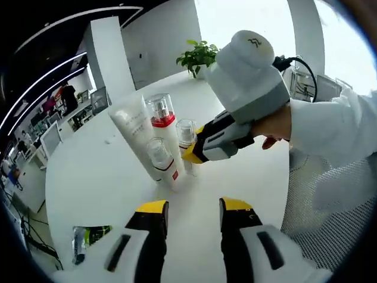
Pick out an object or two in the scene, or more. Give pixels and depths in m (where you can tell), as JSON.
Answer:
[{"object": "red-collared pump bottle", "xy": [162, 119], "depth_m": 0.205}, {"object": "small printed card", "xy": [87, 237]}, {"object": "white sleeve", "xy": [337, 127]}, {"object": "small clear-capped bottle", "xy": [186, 133]}, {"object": "round white table", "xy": [87, 171], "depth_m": 0.321}, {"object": "tall white tube", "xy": [133, 131], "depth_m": 0.161}]

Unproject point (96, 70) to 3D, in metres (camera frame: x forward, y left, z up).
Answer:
(1.856, 2.000, 1.538)

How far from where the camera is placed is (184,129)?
190 mm

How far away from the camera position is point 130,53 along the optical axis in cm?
259.4

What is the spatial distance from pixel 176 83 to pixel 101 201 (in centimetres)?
94.7

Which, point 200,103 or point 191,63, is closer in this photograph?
point 200,103

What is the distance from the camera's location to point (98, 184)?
276 mm

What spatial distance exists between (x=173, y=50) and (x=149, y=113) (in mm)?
2805

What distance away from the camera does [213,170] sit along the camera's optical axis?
0.861 ft

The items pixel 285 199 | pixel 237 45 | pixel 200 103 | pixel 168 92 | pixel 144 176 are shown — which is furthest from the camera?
pixel 168 92

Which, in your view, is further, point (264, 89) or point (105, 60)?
point (105, 60)

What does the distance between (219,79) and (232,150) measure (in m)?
0.083

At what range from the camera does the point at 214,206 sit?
0.662ft

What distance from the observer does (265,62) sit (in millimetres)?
67

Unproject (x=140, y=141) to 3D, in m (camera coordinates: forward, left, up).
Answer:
(0.172, 0.069, 0.000)

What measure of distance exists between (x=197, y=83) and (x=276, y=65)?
827 millimetres

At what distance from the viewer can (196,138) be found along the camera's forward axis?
8.29 inches

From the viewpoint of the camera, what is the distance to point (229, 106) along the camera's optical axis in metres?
0.107
